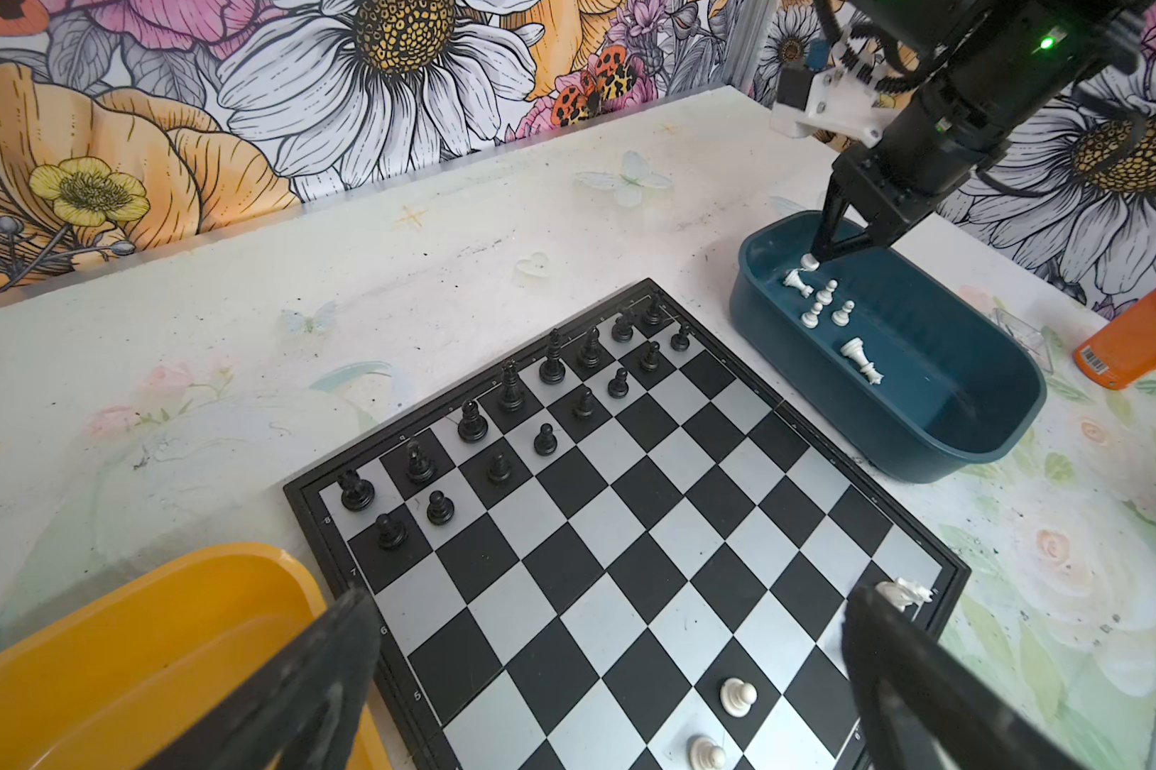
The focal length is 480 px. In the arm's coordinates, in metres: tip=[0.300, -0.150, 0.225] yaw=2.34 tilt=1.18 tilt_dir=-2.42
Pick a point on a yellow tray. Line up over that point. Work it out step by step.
Yellow tray: at (133, 638)
Spot straight below the gripper: (560, 727)
Error right in the picture ≈ -0.201 m
Error up in the picture ≈ 0.029 m
Picture right, in the arm's axes = (cos(yaw), sin(yaw)) = (cos(2.34), sin(2.34)) = (-0.696, 0.718)
Picture up, in the arm's axes = (-sin(yaw), cos(yaw)) = (-0.718, -0.696)
Move = error right × picture right + error up × picture up = -0.201 × (-0.696, 0.718) + 0.029 × (-0.718, -0.696) = (0.119, -0.165) m
Goal = tip + move = (0.300, -0.150) + (0.119, -0.165) = (0.419, -0.315) m
Length of the move = √(0.119² + (-0.165)²) = 0.203 m
Lined up to begin with (within 0.02 m)? 0.203 ≥ 0.02, so no
